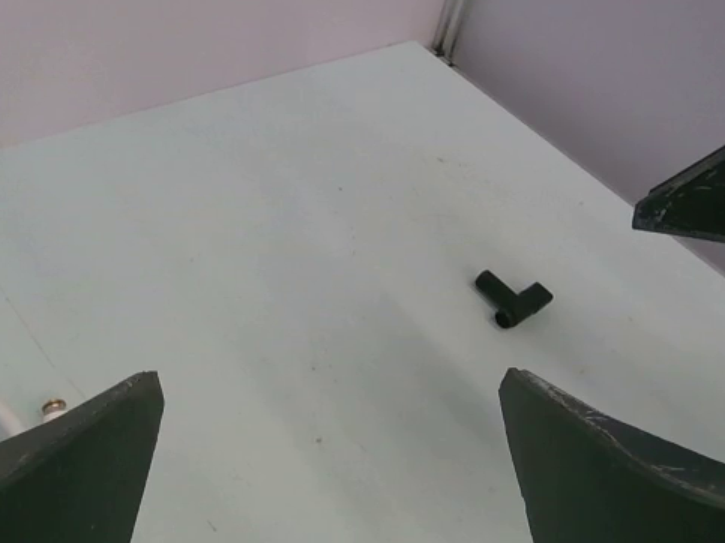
<question>Work out which of pixel (216, 336) and pixel (36, 524) is closer to the camera. Answer in a sentence.</question>
<answer>Of pixel (216, 336) and pixel (36, 524), the shallower in depth is pixel (36, 524).</answer>
<question>what depth is pixel (2, 449) at
I need it in cm. Answer in a sentence.</question>
<answer>Pixel (2, 449) sits 9.8 centimeters from the camera.</answer>
<question>Measure pixel (36, 524) to pixel (506, 171), straight line. I need it in cm. Tell me briefly.</question>
<answer>Straight-line distance, pixel (36, 524) to pixel (506, 171): 73.3 centimeters.</answer>
<question>Okay, how far behind pixel (404, 416) does pixel (566, 56) sit, in cm? Answer in a sentence.</question>
<answer>Measured from the camera, pixel (566, 56) sits behind pixel (404, 416) by 36.3 centimeters.</answer>
<question>How far back from the lens is pixel (506, 171), in cm? Answer in a sentence.</question>
<answer>The camera is separated from pixel (506, 171) by 76.3 centimeters.</answer>
<question>i need the depth for pixel (194, 417)
I need it in cm. Answer in a sentence.</question>
<answer>The range from the camera to pixel (194, 417) is 45.2 centimeters.</answer>
<question>Compute the norm of the vector from pixel (2, 449) to pixel (216, 336). I need it in cm. Answer in a sentence.</question>
<answer>The actual distance between pixel (2, 449) and pixel (216, 336) is close to 41.6 centimeters.</answer>
